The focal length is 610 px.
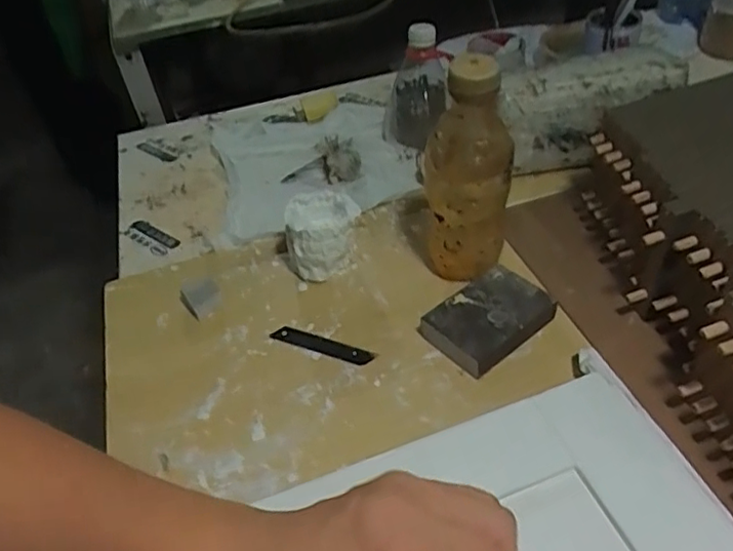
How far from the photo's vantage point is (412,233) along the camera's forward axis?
659 millimetres

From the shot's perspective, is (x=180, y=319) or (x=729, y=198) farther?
(x=180, y=319)

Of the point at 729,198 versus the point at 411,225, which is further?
the point at 411,225

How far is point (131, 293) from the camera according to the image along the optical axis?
2.077ft

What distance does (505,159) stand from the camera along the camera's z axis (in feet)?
1.648

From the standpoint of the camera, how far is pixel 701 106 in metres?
0.561

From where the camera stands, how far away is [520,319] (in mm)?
522

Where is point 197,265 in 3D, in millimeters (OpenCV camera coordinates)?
(-182, -11, 658)

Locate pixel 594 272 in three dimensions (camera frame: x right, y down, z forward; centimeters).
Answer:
(21.7, -0.3, 58.4)

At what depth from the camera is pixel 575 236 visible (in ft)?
2.025

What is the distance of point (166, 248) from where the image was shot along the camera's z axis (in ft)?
2.308

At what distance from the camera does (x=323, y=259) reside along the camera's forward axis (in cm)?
57.8

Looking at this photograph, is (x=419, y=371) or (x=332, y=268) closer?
(x=419, y=371)

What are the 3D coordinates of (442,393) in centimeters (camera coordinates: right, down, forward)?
(6.3, 9.7, 50.5)

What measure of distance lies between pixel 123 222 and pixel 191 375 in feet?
0.956

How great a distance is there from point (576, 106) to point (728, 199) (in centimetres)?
23.7

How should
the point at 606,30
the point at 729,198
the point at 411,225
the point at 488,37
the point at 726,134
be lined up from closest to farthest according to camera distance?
the point at 729,198
the point at 726,134
the point at 411,225
the point at 606,30
the point at 488,37

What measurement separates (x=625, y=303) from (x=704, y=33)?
0.581 m

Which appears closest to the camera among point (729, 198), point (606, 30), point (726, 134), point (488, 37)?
point (729, 198)

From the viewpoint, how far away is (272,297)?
1.983 feet

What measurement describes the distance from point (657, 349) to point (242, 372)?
0.355 meters

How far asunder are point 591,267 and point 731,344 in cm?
20.3

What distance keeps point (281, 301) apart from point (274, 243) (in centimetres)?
8.2
